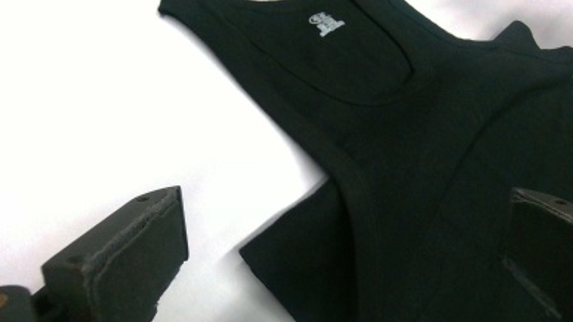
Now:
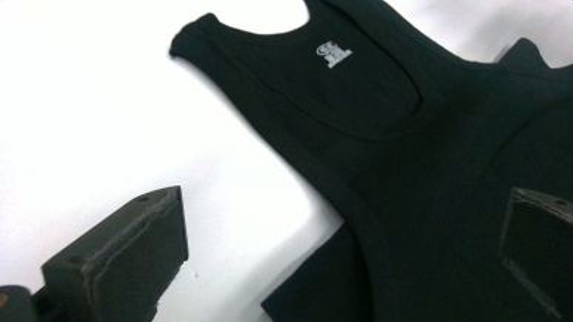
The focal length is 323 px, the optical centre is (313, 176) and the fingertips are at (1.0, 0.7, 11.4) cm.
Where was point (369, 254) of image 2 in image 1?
[353, 208]
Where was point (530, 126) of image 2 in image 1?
[520, 103]
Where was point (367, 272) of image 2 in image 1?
[351, 225]
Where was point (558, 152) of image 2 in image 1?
[548, 129]
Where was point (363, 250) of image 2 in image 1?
[347, 201]
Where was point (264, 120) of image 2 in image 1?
[252, 80]
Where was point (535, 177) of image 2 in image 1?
[525, 152]
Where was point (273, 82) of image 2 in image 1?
[263, 45]
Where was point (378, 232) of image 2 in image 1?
[363, 188]
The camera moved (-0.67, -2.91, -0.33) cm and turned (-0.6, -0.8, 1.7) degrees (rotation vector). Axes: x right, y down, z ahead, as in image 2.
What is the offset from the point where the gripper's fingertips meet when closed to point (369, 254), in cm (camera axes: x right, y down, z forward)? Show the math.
Match in image 1: (353, 208)
Lens distortion: small
Corrected for the turn = (353, 208) rotated by (0.6, 0.8, -1.7) degrees = (358, 203)
Disparity in y = 203 − 254 = -51 px
Pixels from centre = 203 − 176 = 27 px
Depth = (focal length × move down − pixels from centre × move ahead) / disparity = (323 × (-2.91) − 27 × (-0.33)) / (-51) = (-939.93 − (-8.91)) / (-51) = -931.02 / (-51) = 18.3 cm
Right of the camera = (x − centre x) × depth / focal length = (369 − 313) × 18.3 / 323 = 3.2 cm
Down from the camera = (y − centre y) × depth / focal length = (254 − 176) × 18.3 / 323 = 4.4 cm
Offset = (right, down, depth) − fingertips = (3.2, 4.4, 18.3) − (1.0, 0.7, 11.4) = (2.2, 3.7, 6.9) cm
Between the fingers? no
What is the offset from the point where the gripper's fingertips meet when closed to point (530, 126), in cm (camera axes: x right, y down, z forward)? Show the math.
Match in image 1: (520, 103)
Lens distortion: small
Corrected for the turn = (520, 103) rotated by (0.6, 0.8, -1.7) degrees = (525, 93)
Disparity in y = 93 − 126 = -33 px
Pixels from centre = 93 − 176 = -83 px
Depth = (focal length × move down − pixels from centre × move ahead) / disparity = (323 × (-2.91) − (-83) × (-0.33)) / (-33) = (-939.93 − 27.39) / (-33) = -967.32 / (-33) = 29.3 cm
Right of the camera ≈ 19.9 cm
Down from the camera ≈ -4.6 cm
Offset = (right, down, depth) − fingertips = (19.9, -4.6, 29.3) − (1.0, 0.7, 11.4) = (18.9, -5.3, 17.9) cm
Between the fingers? no
